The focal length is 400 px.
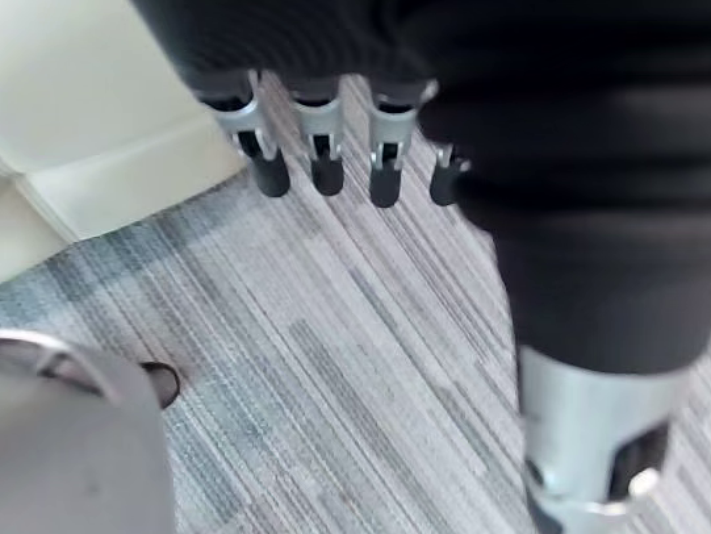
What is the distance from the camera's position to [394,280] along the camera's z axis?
0.653m

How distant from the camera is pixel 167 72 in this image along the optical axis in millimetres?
344

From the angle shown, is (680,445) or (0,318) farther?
(680,445)

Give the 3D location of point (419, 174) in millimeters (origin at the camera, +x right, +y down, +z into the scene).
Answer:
(119, -171, 726)

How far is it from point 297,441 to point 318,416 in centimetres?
4.3

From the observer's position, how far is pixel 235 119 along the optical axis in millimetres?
136

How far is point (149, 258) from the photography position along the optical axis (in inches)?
23.03

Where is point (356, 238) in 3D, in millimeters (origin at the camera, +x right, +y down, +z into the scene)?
(3, -47, 660)

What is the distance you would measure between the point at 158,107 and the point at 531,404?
39.4 cm

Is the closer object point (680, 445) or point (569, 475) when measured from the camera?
point (569, 475)

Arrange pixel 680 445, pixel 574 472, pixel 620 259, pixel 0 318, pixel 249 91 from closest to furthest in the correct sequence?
pixel 620 259, pixel 574 472, pixel 249 91, pixel 0 318, pixel 680 445

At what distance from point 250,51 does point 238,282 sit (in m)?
0.556

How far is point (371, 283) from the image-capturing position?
25.37 inches

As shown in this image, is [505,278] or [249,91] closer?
[505,278]

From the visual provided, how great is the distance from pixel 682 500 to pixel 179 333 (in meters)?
0.887

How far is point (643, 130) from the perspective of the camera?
0.037m

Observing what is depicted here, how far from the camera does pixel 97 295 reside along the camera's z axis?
559 millimetres

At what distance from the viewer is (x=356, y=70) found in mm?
66

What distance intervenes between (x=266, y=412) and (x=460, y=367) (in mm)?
308

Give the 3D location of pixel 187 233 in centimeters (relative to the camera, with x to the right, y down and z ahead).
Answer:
(-24.6, -4.9, 60.5)

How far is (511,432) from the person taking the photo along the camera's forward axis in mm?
625

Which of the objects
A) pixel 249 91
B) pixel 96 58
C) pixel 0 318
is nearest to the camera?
pixel 249 91

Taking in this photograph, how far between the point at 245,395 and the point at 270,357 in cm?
6.0
